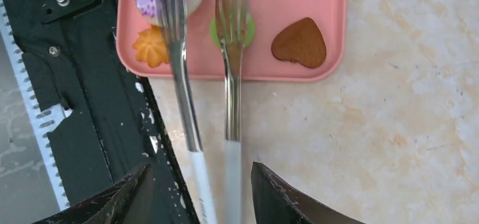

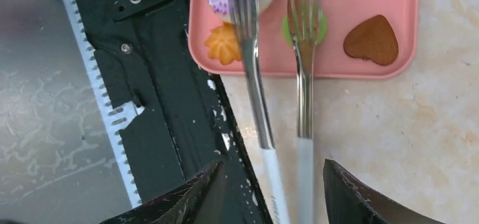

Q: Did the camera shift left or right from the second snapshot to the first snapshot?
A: right
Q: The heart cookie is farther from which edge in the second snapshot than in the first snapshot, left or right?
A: left
